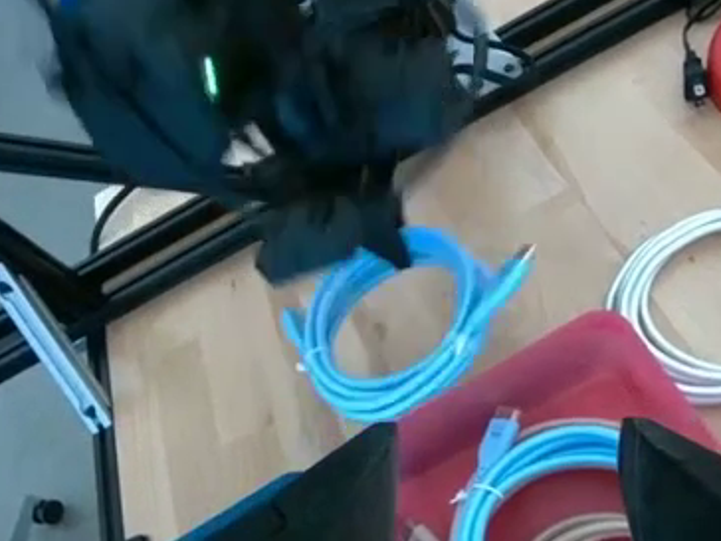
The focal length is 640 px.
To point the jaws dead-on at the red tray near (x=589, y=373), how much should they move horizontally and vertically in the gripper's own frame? 3.2 inches right / 4.4 inches down
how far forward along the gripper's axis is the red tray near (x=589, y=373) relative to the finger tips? 11.1 inches
